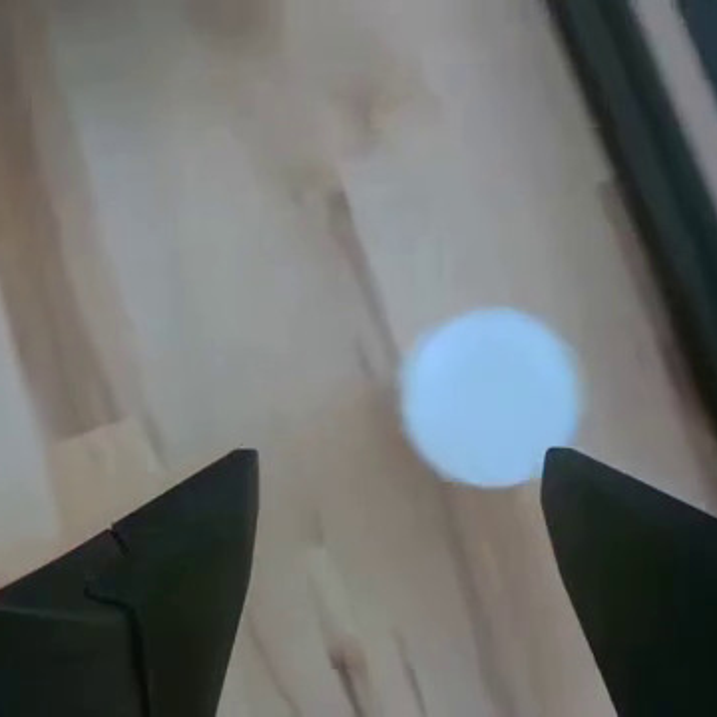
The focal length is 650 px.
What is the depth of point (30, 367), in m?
0.232
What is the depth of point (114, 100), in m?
0.244
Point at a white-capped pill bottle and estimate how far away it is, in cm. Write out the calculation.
Pixel: (490, 395)
Opposite edges: (401, 398), (580, 398)
Apparent size = 580 − 401 = 179 px
Actual size ≈ 4.5 cm
Distance from the camera = focal length × actual size / apparent size = 650 × 4.5 / 179 = 16.3 cm
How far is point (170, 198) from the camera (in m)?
0.239
